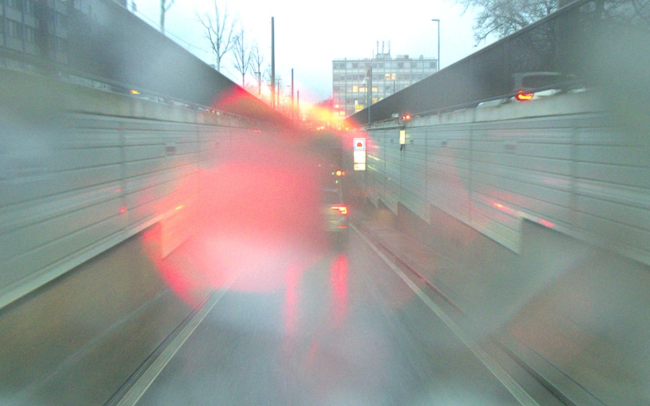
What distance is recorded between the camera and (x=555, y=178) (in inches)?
330

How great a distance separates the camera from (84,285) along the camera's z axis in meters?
6.05

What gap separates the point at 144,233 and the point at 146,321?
4.19ft

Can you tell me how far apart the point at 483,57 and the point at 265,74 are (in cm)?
3589

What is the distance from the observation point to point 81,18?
6.70 meters

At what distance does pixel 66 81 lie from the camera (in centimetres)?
578

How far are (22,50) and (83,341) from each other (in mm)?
2338

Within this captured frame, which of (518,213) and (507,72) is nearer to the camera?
(518,213)

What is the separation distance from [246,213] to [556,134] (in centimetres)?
1386

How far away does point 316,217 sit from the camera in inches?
698

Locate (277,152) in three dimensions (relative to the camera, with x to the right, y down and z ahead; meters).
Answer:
(-2.51, -2.57, 37.08)

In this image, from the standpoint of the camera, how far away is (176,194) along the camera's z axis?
10.2m

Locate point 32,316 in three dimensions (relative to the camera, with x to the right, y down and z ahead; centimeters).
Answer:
(-202, 75, 489)

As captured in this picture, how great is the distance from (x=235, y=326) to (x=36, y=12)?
11.3 ft

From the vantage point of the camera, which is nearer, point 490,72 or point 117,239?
point 117,239

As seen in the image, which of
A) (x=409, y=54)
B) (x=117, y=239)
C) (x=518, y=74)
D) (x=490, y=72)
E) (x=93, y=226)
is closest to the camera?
(x=93, y=226)

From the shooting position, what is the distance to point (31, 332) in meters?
4.98

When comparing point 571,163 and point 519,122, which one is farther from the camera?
point 519,122

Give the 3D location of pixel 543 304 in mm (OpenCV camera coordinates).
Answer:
(2622, 1156, 8501)

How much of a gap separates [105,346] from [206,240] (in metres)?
6.68

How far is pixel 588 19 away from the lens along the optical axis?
783 cm

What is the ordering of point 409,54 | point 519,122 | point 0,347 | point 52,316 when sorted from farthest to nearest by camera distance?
point 409,54 > point 519,122 > point 52,316 > point 0,347

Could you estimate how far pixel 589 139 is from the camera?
733 centimetres
